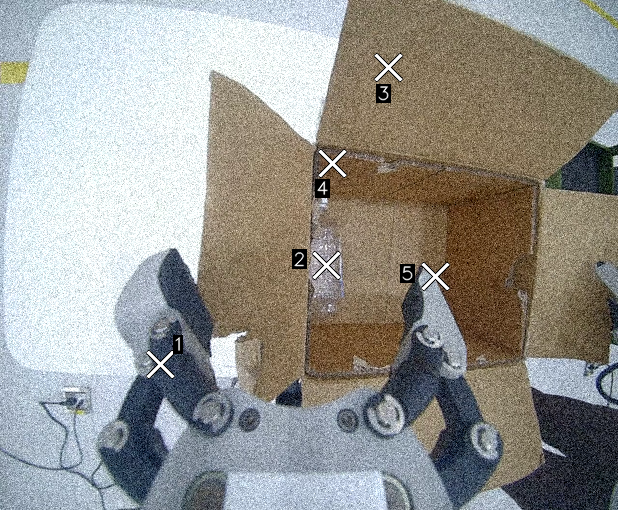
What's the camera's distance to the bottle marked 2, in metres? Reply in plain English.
The camera's distance to the bottle marked 2 comes out to 0.384m.

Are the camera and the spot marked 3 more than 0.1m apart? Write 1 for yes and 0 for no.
1

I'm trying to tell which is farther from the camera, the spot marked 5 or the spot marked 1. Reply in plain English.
In this photo, of the spot marked 5 and the spot marked 1, the more distant one is the spot marked 5.

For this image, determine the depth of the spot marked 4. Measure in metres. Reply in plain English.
In this image, the depth of the spot marked 4 is roughly 0.255m.

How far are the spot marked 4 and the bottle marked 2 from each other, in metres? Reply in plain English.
Going straight from the spot marked 4 to the bottle marked 2 covers 0.174m.

